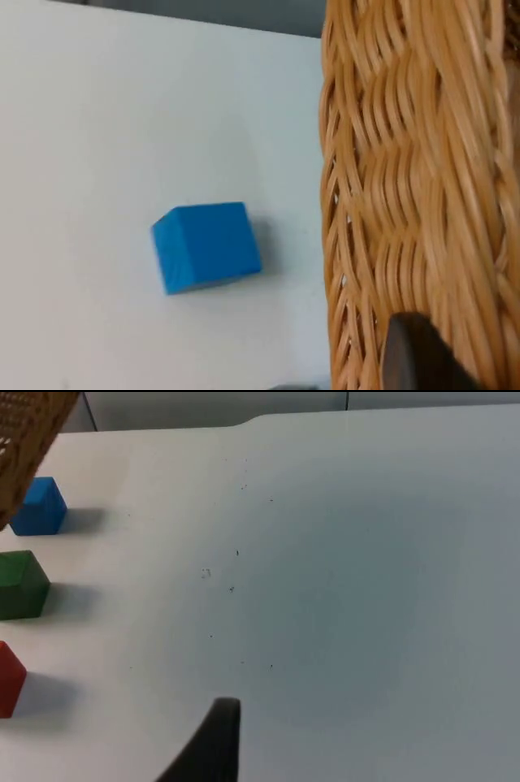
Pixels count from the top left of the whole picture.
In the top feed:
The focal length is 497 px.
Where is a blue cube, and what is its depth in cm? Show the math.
Location: (207, 247)
Opposite edges: (157, 255), (254, 233)
Size in the image = √((254 - 157)² + (255 - 233)²) = 99 px
True size ≈ 6.9 cm
Distance = focal length × true size / size in the image = 497 × 6.9 / 99 = 34.6 cm
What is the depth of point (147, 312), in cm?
33.7
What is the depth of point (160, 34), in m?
0.428
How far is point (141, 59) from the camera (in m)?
0.408
